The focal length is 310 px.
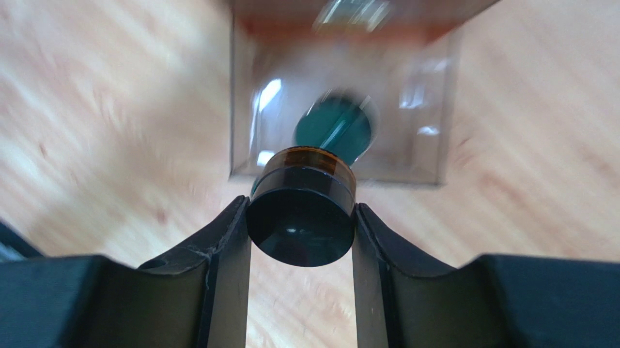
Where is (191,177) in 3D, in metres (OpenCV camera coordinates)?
(-0.112, 0.004, 0.304)

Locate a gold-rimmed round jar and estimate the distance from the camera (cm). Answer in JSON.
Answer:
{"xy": [302, 230], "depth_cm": 12.5}

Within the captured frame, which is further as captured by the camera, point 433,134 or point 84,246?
point 84,246

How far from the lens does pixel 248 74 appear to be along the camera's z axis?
0.288 metres

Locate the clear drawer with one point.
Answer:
(248, 108)

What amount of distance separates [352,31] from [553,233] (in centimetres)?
27.5

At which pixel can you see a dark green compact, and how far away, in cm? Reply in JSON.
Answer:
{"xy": [336, 127], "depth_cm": 22.8}

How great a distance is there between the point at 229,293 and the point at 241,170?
22.1cm

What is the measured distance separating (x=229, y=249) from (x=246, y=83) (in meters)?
0.227

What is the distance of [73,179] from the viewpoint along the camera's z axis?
307 millimetres

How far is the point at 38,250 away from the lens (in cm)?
31.9

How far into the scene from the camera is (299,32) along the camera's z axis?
28.1cm

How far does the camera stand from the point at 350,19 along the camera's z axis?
271 mm

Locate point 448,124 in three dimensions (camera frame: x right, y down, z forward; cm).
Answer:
(13.3, -4.5, 29.0)

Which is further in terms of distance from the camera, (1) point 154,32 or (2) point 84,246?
(2) point 84,246

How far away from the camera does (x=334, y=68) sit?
0.286m

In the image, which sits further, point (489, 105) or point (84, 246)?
point (84, 246)

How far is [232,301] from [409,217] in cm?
24.5

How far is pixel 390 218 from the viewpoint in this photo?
0.305 meters

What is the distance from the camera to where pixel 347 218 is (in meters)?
0.121
